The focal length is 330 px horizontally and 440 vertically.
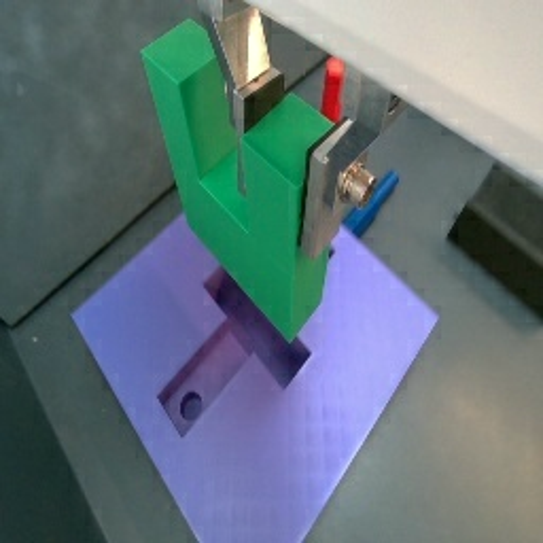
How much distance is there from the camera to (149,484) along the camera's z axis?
0.284 meters

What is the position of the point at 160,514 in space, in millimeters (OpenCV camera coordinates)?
(-88, 151, 275)

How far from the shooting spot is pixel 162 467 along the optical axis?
24.1 cm

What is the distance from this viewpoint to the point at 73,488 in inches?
10.84

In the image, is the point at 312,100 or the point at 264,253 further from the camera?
the point at 312,100

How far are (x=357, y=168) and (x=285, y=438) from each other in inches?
7.19

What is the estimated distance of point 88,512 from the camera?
0.893ft

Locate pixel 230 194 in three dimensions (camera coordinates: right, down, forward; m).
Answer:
(-0.019, -0.032, 0.178)

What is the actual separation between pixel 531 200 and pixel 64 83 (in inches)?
20.46

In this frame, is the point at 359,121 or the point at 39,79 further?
the point at 39,79

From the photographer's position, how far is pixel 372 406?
0.259m

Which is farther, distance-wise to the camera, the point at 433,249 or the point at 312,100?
the point at 312,100

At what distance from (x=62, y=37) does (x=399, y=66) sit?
1.276 ft

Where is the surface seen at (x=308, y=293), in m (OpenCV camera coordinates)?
(0.023, 0.008, 0.178)

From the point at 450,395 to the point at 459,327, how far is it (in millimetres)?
59

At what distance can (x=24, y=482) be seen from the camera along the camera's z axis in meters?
0.238

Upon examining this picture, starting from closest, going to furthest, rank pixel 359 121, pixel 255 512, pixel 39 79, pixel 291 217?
pixel 359 121
pixel 291 217
pixel 255 512
pixel 39 79

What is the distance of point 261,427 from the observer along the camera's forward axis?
253mm

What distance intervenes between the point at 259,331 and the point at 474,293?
23.8cm

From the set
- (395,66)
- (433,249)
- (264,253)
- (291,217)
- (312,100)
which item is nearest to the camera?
(395,66)

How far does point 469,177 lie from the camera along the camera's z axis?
0.429 metres

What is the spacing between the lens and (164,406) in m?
0.278

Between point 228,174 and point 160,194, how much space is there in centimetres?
25.0
